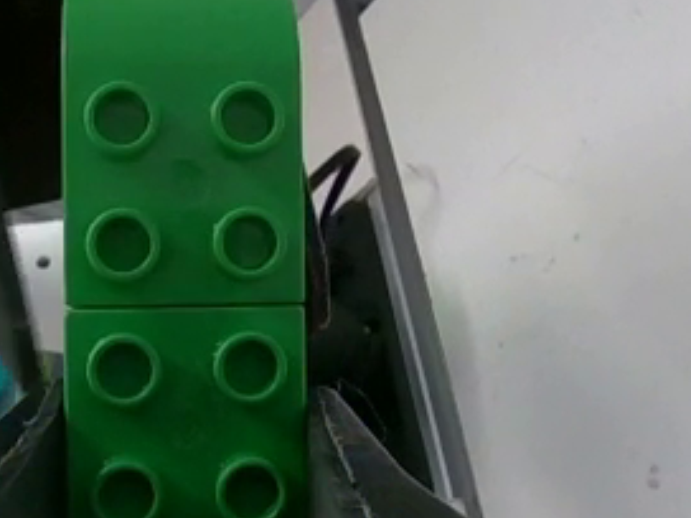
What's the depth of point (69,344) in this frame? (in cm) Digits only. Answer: 12.8
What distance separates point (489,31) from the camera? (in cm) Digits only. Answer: 56.7
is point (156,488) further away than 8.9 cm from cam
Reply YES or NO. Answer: YES
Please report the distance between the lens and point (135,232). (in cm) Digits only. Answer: 13.0
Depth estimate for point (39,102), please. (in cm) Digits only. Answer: 20.8
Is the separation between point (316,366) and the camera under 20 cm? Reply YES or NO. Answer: NO
